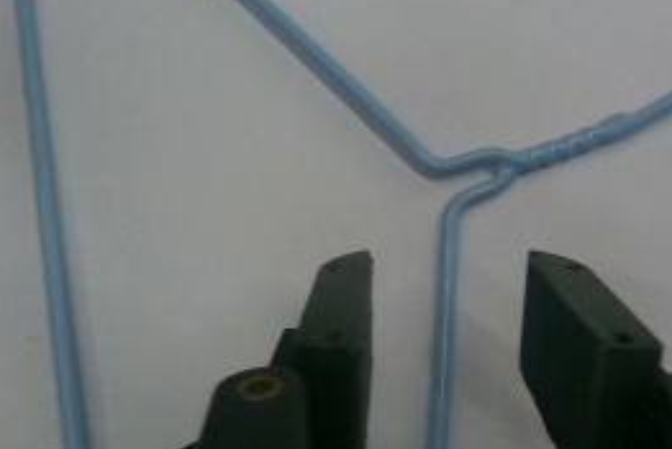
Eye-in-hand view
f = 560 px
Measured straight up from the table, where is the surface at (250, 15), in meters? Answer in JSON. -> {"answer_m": 0.000}
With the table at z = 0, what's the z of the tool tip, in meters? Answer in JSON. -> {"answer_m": 0.022}
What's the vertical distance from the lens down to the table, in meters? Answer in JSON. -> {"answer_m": 0.131}
